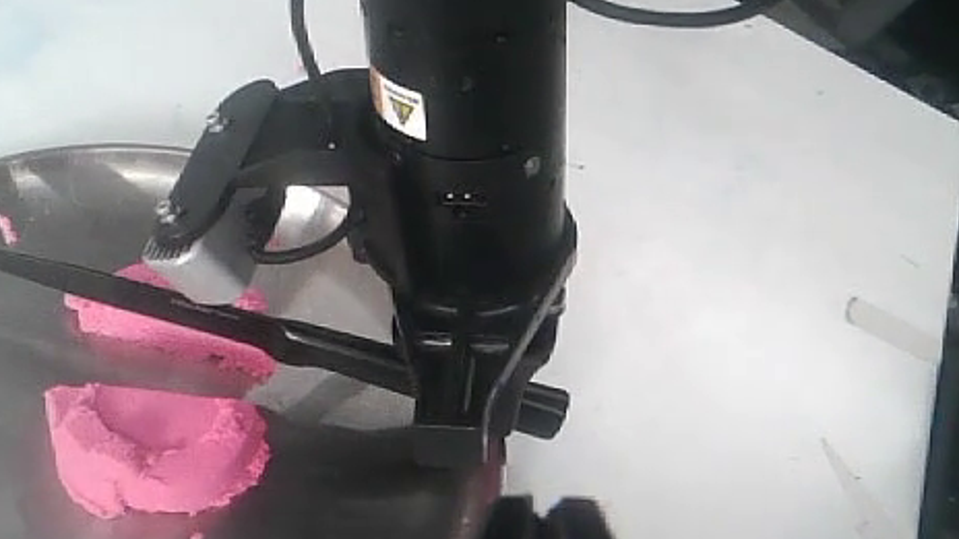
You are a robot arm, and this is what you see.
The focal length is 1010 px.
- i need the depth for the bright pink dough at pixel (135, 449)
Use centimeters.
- It's roughly 33.8 cm from the lens.
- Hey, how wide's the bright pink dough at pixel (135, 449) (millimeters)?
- About 41 mm, judging by the image.
